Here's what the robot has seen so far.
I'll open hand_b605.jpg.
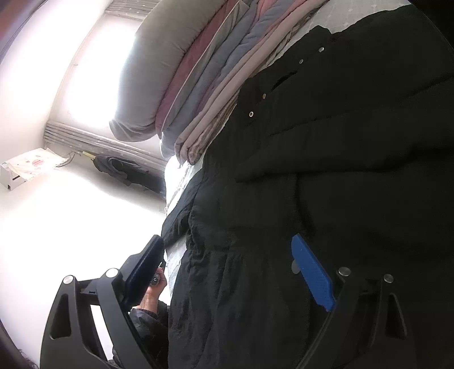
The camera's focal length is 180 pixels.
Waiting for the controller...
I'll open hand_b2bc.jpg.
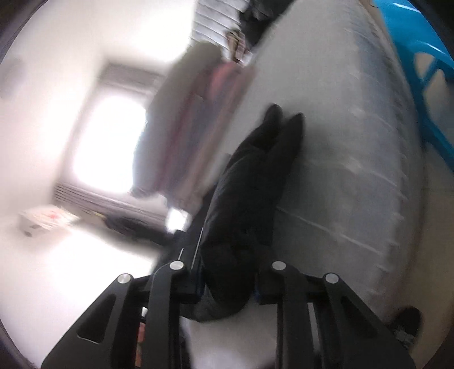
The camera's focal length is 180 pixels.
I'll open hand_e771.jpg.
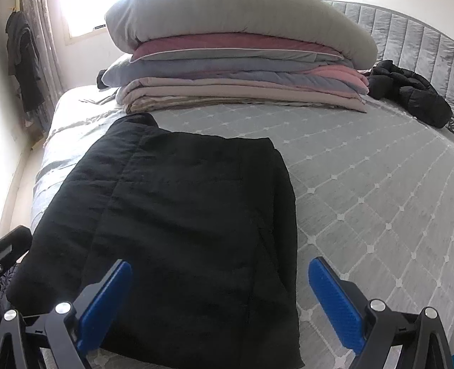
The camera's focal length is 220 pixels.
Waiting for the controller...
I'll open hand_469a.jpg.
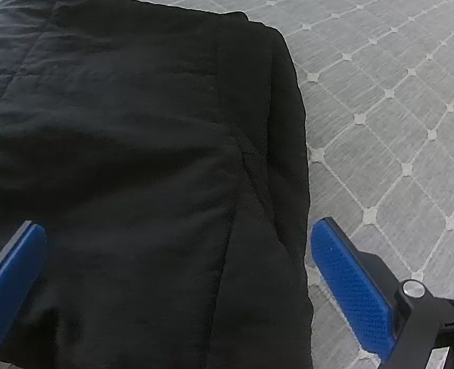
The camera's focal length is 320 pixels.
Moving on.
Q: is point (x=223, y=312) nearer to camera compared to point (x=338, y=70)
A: Yes.
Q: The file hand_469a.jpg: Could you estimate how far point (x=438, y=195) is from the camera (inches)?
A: 10.2
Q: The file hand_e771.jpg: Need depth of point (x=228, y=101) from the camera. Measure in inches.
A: 25.6
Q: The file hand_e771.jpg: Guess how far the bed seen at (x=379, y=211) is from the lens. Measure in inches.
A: 11.9
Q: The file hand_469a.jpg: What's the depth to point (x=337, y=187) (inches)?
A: 10.2
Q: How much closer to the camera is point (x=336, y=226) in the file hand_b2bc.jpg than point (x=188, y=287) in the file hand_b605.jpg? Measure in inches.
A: 5.8
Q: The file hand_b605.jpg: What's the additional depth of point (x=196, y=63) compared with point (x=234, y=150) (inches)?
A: 4.9
